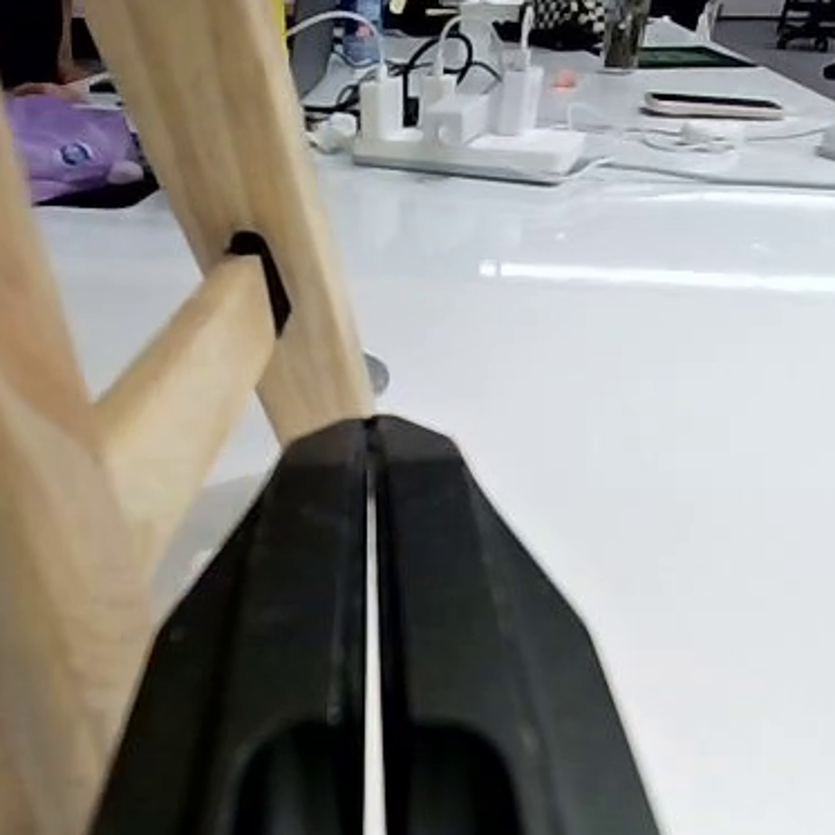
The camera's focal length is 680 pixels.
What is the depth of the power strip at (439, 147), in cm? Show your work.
Actual span ~ 22.0 cm
Endpoints: (357, 141), (578, 159)
Span in the image = sqrt((578 - 357)**2 + (159 - 141)**2) = 222 px
Depth = focal length * actual span / span in the image = 680 * 22.0 / 222 = 67.4 cm
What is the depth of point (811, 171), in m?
0.688
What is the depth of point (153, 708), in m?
0.060
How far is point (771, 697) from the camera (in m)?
0.201
